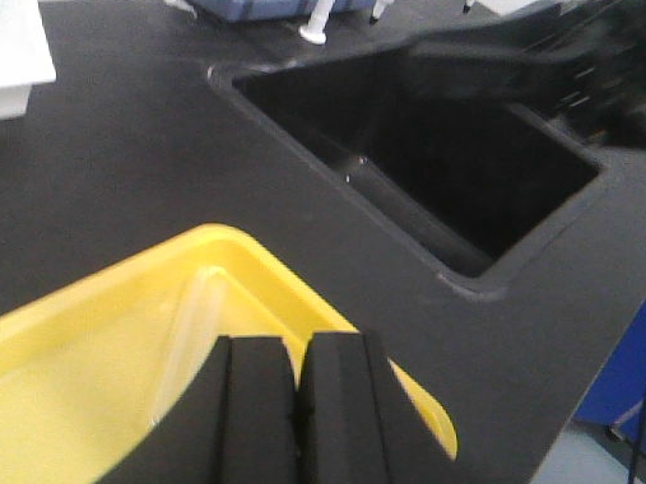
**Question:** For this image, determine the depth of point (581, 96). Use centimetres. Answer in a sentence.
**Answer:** From the lens, point (581, 96) is about 29.9 cm away.

